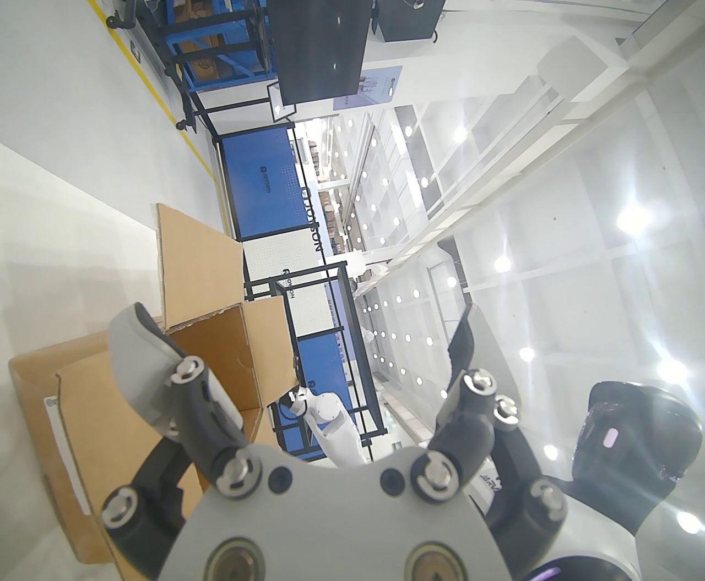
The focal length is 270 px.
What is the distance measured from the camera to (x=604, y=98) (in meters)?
3.217

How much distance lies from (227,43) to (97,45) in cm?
132.0

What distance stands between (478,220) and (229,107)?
457.2 centimetres

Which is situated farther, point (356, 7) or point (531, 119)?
point (531, 119)

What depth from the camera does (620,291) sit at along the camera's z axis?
3.275m

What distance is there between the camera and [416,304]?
20.579 feet

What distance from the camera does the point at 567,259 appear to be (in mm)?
3716

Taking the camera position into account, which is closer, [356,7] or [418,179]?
[356,7]

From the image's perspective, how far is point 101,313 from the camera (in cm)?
35.7

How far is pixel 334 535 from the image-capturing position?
0.047m

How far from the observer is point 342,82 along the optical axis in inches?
98.71

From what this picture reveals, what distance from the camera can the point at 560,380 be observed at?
382.6cm

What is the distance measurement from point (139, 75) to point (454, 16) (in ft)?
10.799

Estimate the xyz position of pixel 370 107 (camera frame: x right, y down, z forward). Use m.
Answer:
(0.452, -2.548, 3.487)

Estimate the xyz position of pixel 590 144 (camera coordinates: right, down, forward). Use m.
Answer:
(3.763, -2.243, 3.596)

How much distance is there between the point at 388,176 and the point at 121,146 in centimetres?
527.6

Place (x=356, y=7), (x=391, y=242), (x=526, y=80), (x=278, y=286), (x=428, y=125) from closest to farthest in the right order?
(x=278, y=286), (x=356, y=7), (x=526, y=80), (x=428, y=125), (x=391, y=242)

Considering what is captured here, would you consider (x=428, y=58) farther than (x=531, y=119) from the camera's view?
No

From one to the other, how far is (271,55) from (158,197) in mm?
1654

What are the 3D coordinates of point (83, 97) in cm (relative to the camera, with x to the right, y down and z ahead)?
(-123.1, -96.6, 114.7)

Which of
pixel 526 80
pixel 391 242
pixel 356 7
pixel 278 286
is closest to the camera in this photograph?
pixel 278 286

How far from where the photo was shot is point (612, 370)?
3.324 metres

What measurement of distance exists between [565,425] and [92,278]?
5.404 metres
